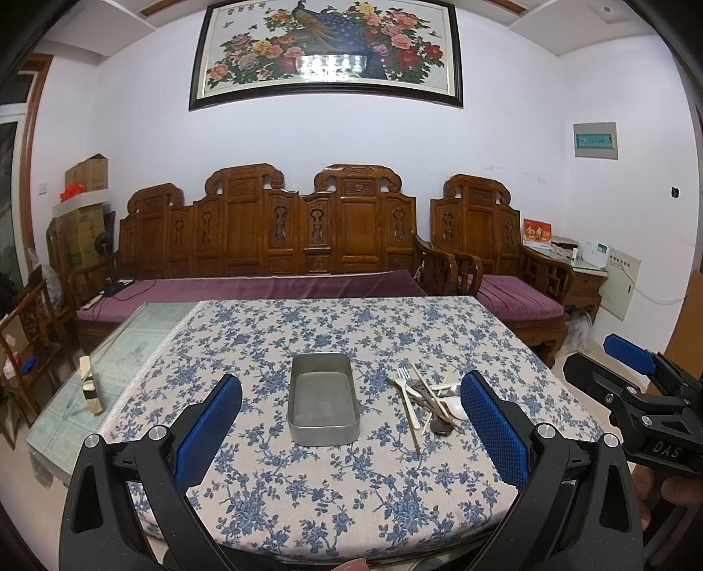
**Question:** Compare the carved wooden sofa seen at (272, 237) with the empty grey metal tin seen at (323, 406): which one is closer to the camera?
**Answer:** Closer: the empty grey metal tin

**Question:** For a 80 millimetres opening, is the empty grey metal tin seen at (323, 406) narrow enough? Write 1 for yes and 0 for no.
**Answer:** 0

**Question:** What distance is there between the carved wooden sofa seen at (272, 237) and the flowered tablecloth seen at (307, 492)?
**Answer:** approx 1432 millimetres

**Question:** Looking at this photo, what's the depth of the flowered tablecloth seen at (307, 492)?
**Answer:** Maybe 328 millimetres.

